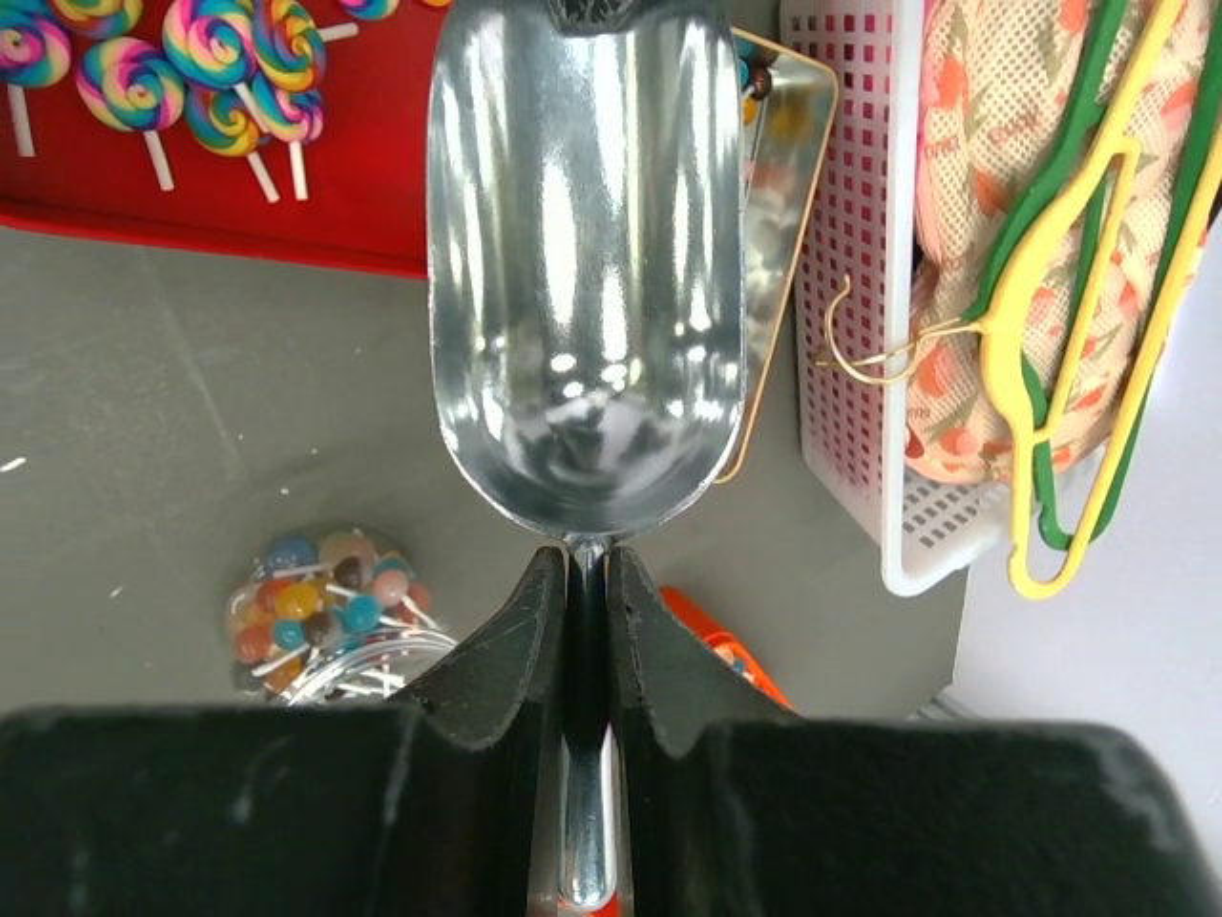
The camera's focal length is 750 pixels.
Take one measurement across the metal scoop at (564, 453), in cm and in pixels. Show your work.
Real span ≈ 4.5 cm
Endpoints: (453, 455), (728, 452)
Span in pixels = √((728 - 453)² + (455 - 452)²) = 275 px
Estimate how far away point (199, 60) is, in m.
0.220
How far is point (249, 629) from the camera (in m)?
0.294
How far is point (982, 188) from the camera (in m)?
0.342
